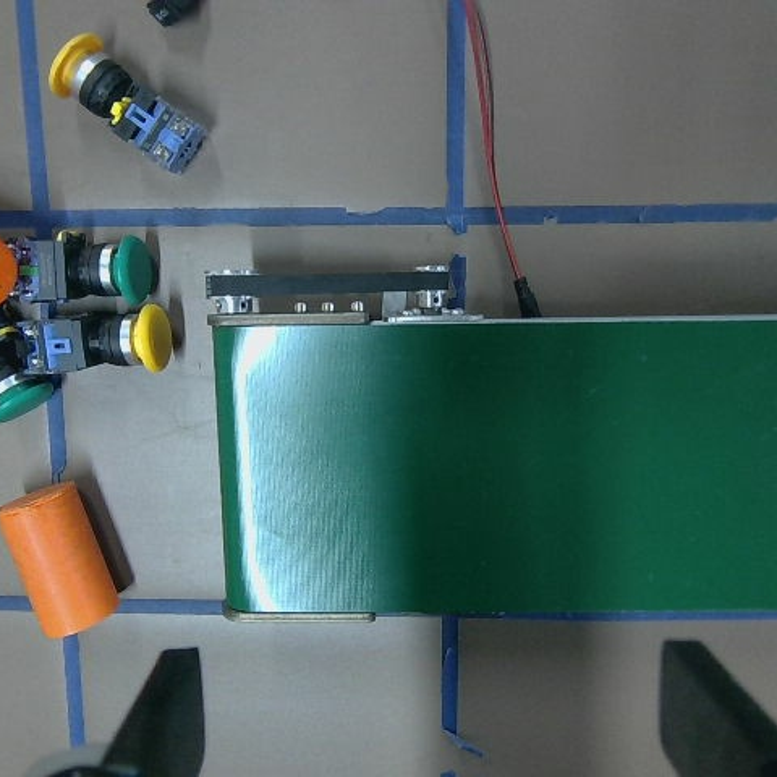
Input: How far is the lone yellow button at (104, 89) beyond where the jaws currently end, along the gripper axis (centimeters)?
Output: Roughly 25.5 cm ahead of the tips.
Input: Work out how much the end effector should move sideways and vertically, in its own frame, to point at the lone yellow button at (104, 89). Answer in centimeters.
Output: Shift 15.2 cm to the left and 18.8 cm up.
